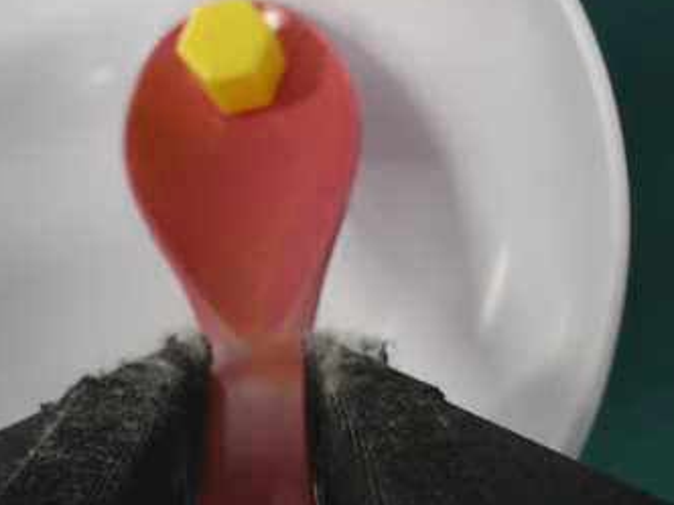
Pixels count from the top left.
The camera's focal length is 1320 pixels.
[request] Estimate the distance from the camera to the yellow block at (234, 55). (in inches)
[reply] 7.7 inches
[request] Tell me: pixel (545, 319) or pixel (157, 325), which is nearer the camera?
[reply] pixel (545, 319)
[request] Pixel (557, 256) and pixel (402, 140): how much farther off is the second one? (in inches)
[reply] 1.4 inches
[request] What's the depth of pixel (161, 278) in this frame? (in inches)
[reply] 9.4 inches
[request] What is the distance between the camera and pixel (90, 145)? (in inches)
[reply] 9.6 inches
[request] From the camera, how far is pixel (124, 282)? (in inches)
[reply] 9.4 inches
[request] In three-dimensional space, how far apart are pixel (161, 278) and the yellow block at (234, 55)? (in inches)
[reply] 2.2 inches
